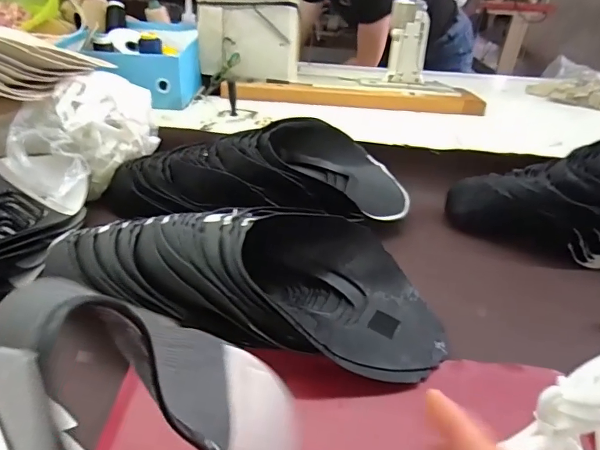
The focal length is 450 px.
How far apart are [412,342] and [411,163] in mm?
376

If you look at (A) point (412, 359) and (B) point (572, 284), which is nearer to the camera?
(A) point (412, 359)

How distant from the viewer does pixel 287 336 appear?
0.415m

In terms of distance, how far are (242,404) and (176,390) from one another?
36 mm

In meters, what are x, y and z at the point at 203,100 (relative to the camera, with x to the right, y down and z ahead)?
(-0.193, -0.249, 0.895)

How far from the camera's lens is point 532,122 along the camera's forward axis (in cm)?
91.6

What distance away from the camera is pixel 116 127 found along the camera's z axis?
669 millimetres

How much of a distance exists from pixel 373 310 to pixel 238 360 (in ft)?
0.933

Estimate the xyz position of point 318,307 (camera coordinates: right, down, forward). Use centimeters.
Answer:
(2.0, 9.1, 49.4)

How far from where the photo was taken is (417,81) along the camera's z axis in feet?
3.177

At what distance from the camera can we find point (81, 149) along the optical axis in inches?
25.75

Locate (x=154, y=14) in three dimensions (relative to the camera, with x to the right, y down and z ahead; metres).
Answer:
(-0.356, -0.515, 1.092)

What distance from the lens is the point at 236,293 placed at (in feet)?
1.390

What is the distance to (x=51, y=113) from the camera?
24.47 inches

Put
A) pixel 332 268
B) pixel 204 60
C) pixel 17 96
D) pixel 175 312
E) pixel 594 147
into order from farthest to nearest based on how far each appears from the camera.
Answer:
pixel 204 60
pixel 594 147
pixel 17 96
pixel 332 268
pixel 175 312

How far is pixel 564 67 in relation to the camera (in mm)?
990

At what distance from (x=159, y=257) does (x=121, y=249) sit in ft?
0.165

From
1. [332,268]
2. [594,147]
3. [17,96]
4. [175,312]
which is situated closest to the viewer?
[175,312]

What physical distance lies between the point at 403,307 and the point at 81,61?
1.889 feet

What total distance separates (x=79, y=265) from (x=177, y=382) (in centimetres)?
32.1

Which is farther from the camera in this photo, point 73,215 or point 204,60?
point 204,60

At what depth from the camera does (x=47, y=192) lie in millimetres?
605

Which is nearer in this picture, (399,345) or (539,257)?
(399,345)
